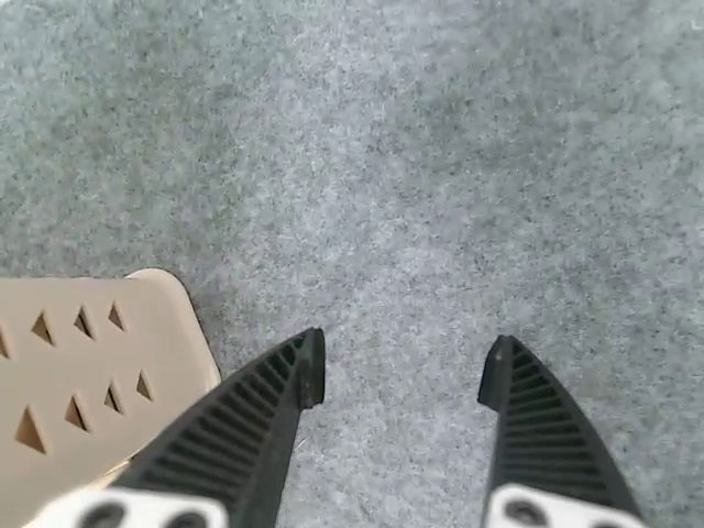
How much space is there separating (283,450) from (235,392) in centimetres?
1.6

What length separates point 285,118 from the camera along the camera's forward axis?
0.700 ft

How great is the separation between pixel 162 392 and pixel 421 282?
10.7 centimetres

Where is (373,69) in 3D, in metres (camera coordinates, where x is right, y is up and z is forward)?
(0.004, 0.081, 0.206)

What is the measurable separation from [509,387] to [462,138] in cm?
11.9

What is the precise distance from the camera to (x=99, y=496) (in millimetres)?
72

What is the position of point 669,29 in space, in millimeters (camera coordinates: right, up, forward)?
(114, 88, 184)

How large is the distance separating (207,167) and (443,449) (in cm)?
15.7

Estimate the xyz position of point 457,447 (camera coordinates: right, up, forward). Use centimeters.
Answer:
(3.8, -7.3, 19.9)

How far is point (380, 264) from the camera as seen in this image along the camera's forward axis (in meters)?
0.205

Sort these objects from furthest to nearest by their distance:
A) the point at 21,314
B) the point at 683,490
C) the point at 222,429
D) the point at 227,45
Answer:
the point at 227,45
the point at 683,490
the point at 21,314
the point at 222,429

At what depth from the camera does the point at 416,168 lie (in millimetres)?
202

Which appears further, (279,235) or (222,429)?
(279,235)

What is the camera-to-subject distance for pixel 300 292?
212 millimetres

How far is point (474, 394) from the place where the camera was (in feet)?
0.650

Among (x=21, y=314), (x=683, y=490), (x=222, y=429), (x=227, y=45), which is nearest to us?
(x=222, y=429)

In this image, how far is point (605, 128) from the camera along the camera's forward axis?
0.189 m

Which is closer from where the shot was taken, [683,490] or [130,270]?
[683,490]

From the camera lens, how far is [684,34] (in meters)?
0.183

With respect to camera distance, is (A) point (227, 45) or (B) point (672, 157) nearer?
(B) point (672, 157)

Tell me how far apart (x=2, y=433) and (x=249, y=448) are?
73 millimetres

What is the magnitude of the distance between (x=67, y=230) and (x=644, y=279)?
25.0cm

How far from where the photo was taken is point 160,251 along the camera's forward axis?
0.225m
